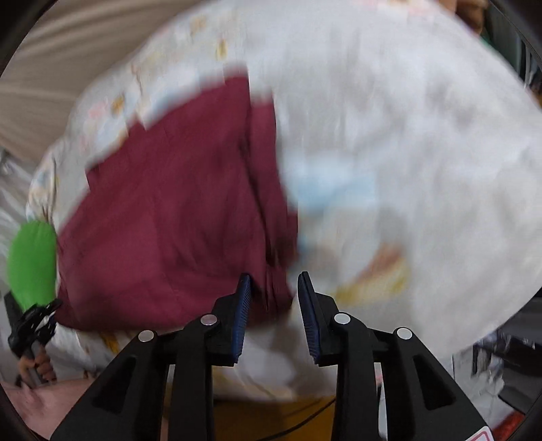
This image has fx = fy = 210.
1. Of the spot at <328, 326> and the spot at <426, 285>, which has the smaller depth?
the spot at <328, 326>
2. If I'm looking through this camera, how far away is the spot at <376, 269> (centimeters)? Roughly is fine. Say it as you would aloud.
fourteen centimetres
3. Which is the far one, the spot at <232, 56> or the spot at <309, 262>?
the spot at <232, 56>
